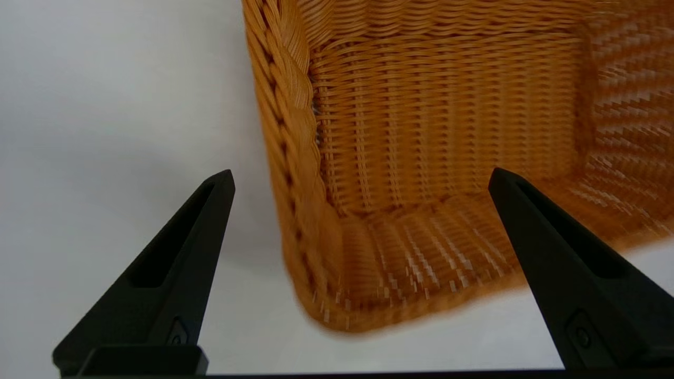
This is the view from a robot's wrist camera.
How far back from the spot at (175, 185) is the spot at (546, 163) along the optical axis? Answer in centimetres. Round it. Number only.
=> 5
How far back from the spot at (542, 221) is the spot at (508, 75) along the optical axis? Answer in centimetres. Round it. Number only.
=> 16
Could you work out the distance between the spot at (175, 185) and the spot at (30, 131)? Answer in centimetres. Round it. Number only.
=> 8
